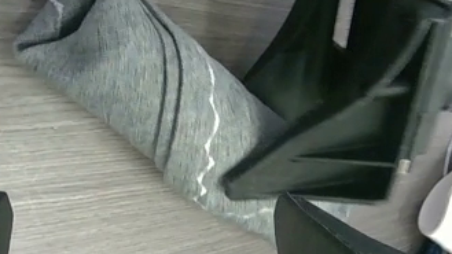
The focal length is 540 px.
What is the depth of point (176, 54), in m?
0.239
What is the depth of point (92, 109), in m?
0.241
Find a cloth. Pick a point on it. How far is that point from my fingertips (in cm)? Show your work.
Where the fingertips would meet: at (141, 203), depth ≈ 14.9 cm
Cloth: at (102, 44), depth ≈ 21.8 cm
Ahead = object depth - fingertip depth = 21.8 - 14.9 = 6.9 cm
Right of the fingertips ≈ -1.7 cm
Down from the fingertips ≈ -5.6 cm
Distance = sqrt(ahead^2 + right^2 + down^2) = sqrt(6.9^2 + (-1.7)^2 + (-5.6)^2) = 9.0 cm
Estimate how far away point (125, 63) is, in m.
0.221
